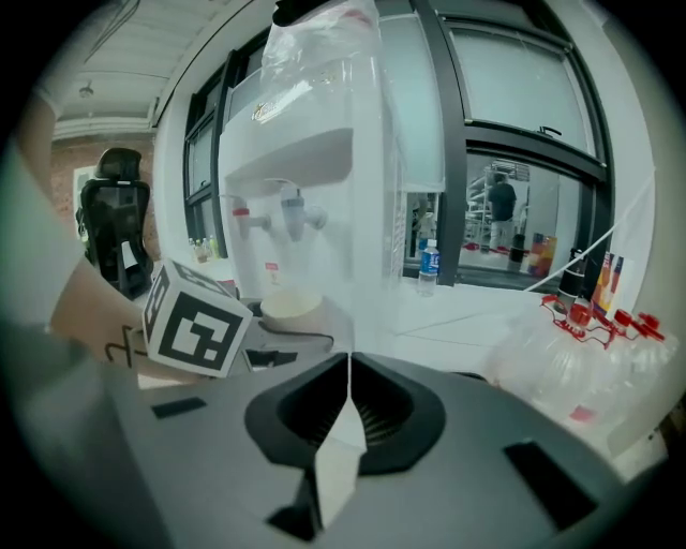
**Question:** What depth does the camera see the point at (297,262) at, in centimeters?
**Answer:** 23.6 centimeters.

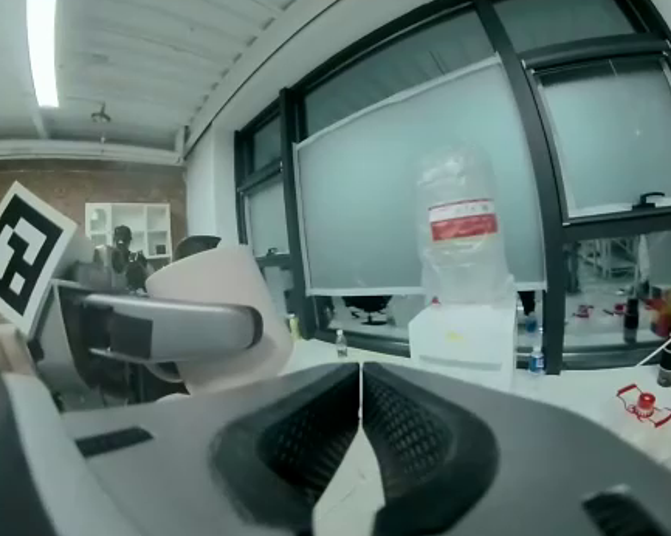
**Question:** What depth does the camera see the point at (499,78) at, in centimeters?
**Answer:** 78.3 centimeters.

